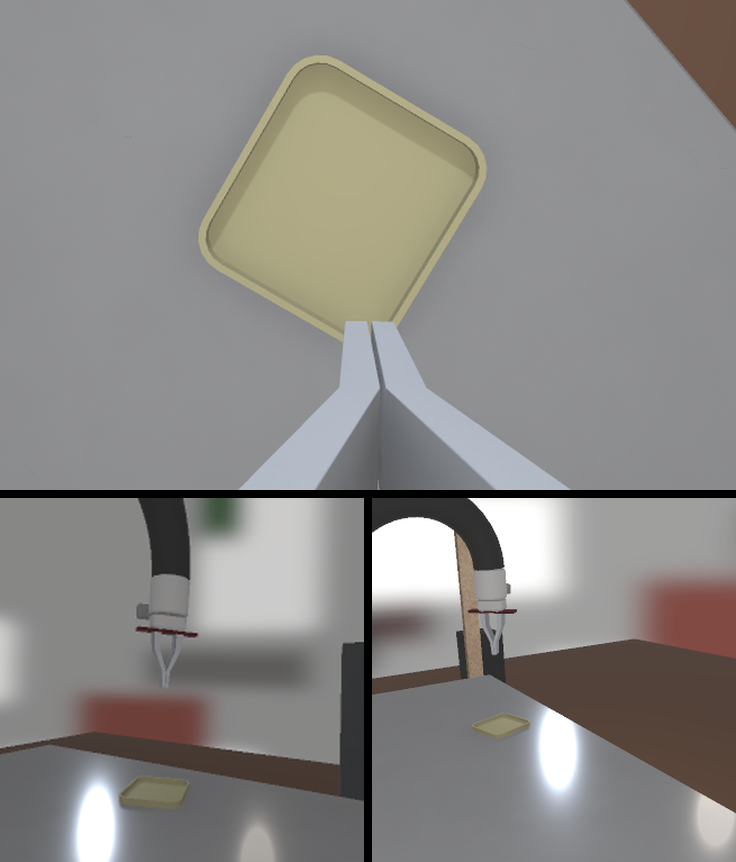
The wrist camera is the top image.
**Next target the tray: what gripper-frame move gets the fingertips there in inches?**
Left: 0.0 inches, up: 0.1 inches, forward: 7.2 inches.

